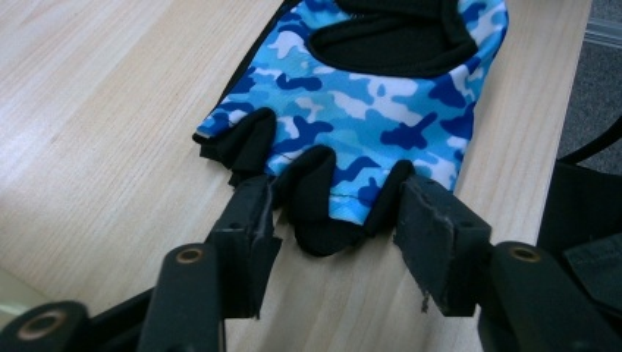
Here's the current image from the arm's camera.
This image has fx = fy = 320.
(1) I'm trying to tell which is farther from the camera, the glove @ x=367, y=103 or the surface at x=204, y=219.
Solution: Out of the glove @ x=367, y=103 and the surface at x=204, y=219, the one further from the camera is the surface at x=204, y=219.
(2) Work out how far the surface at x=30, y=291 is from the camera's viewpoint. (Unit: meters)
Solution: The surface at x=30, y=291 lies at roughly 0.109 meters from the camera.
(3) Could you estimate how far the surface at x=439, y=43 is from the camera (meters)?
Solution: Relative to the camera, the surface at x=439, y=43 sits at a depth of 0.103 meters.
